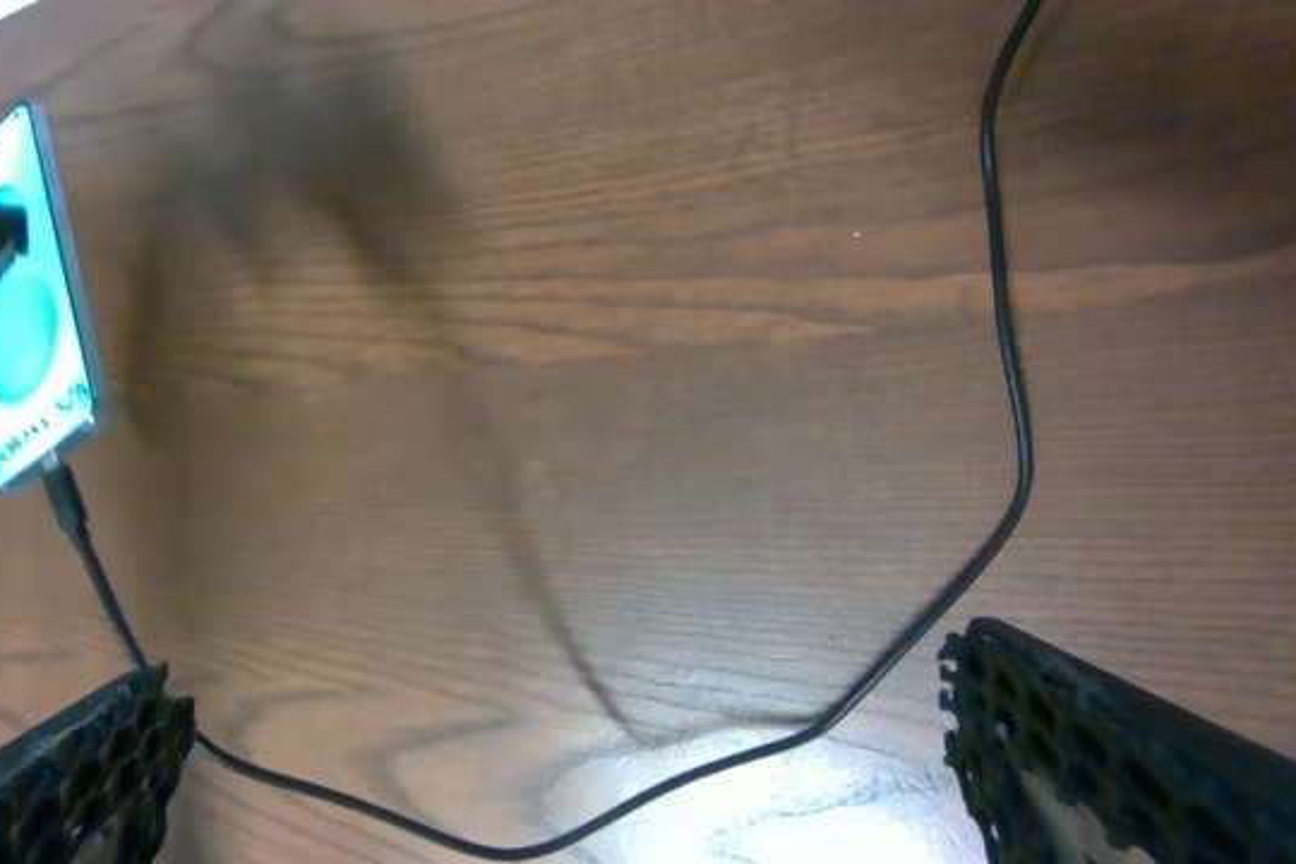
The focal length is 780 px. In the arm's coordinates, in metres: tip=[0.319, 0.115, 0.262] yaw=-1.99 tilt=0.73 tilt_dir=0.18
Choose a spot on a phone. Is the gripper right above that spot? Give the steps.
Phone: at (30, 339)
Where the gripper would land: (816, 598)
Error right in the picture ≈ -0.247 m
Error up in the picture ≈ 0.095 m
Picture right, in the arm's axes = (cos(yaw), sin(yaw)) = (cos(-1.99), sin(-1.99)) = (-0.407, -0.913)
Picture up, in the arm's axes = (-sin(yaw), cos(yaw)) = (0.913, -0.407)
Move = error right × picture right + error up × picture up = -0.247 × (-0.407, -0.913) + 0.095 × (0.913, -0.407) = (0.187, 0.187) m
Goal = tip + move = (0.319, 0.115) + (0.187, 0.187) = (0.506, 0.302) m
Length of the move = √(0.187² + 0.187²) = 0.264 m
Lined up (within 0.02 m)? 0.264 ≥ 0.02, so no
